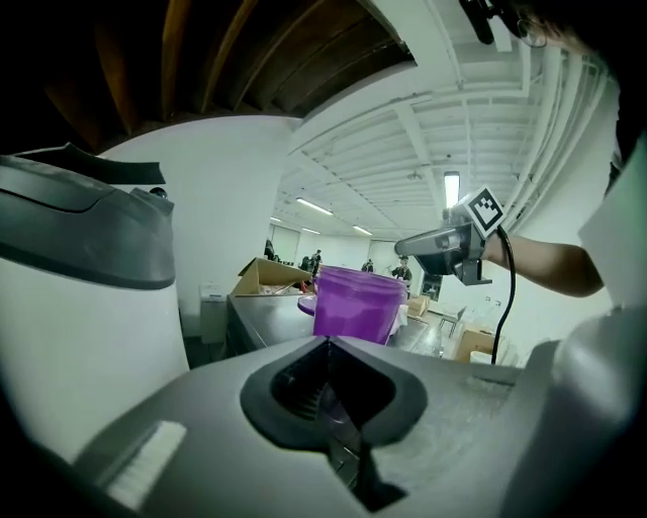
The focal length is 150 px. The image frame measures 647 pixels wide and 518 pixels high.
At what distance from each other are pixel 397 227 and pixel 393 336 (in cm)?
496.9

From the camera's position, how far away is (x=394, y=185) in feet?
8.42

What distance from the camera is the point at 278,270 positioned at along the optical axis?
1.08 meters

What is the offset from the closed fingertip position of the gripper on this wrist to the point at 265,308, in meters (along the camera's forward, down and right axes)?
(0.316, 0.087, -0.184)

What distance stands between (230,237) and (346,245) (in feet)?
13.55

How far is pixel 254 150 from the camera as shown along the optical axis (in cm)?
116.3

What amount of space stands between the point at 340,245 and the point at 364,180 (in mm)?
2622

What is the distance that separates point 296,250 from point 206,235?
13.480 feet

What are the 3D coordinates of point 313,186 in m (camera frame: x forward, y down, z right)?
(3.269, -1.699, -0.241)

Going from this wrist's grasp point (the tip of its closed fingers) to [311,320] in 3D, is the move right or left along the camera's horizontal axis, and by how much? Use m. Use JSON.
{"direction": "left", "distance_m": 0.044}

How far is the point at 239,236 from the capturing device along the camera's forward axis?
1284 millimetres

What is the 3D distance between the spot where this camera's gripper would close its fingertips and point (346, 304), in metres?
0.10

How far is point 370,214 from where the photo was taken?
4.22 meters

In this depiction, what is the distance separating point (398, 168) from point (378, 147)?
1.821 ft

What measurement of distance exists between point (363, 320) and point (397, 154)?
7.836 ft

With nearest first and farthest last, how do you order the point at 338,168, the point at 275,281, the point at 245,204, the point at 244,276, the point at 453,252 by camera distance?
the point at 453,252 → the point at 244,276 → the point at 275,281 → the point at 245,204 → the point at 338,168

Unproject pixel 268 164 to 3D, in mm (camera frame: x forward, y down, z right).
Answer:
(1319, -962, -557)

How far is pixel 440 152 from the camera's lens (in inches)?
55.02

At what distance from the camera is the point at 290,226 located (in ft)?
15.93

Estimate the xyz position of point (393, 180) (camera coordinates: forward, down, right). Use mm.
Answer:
(2409, -1442, 1239)

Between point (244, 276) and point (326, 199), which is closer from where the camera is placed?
point (244, 276)

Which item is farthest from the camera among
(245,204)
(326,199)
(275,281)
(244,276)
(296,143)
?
(326,199)

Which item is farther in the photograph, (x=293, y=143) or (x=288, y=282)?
(x=293, y=143)

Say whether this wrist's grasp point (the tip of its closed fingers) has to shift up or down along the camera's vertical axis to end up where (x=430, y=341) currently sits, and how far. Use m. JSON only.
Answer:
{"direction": "down", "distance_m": 0.184}

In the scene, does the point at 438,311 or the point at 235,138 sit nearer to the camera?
the point at 235,138

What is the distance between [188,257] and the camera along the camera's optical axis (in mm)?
971

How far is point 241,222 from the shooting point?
1.27m
